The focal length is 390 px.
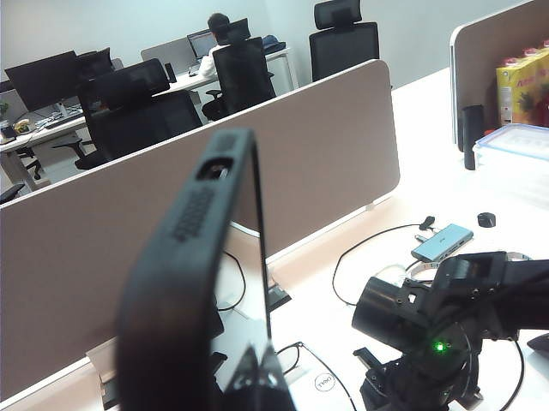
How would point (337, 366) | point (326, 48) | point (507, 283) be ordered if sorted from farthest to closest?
point (326, 48) → point (337, 366) → point (507, 283)

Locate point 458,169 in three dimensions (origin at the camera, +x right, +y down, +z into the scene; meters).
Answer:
(0.474, -0.098, 1.051)

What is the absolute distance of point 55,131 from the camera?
10.830 feet

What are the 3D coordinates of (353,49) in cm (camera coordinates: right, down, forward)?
(46.5, -101.7, 252.5)

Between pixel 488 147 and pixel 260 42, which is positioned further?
pixel 260 42

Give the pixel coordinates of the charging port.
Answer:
(212,169)

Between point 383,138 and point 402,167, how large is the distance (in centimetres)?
25.2

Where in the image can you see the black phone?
(184, 266)

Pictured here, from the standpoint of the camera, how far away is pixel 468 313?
12.43 inches

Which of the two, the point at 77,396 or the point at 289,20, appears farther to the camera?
the point at 289,20

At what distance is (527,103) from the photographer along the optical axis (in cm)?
98.7

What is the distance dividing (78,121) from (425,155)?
10.307 ft

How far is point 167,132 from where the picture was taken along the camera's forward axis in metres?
2.132

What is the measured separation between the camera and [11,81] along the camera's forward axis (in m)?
3.368

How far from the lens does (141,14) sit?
4202 millimetres

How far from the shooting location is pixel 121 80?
1987mm

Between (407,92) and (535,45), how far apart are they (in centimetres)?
73.4

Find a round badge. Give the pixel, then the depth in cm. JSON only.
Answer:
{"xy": [323, 383], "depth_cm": 58.3}

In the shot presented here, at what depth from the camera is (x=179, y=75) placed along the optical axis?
13.673 feet

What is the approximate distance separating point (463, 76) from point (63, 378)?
110.7 centimetres
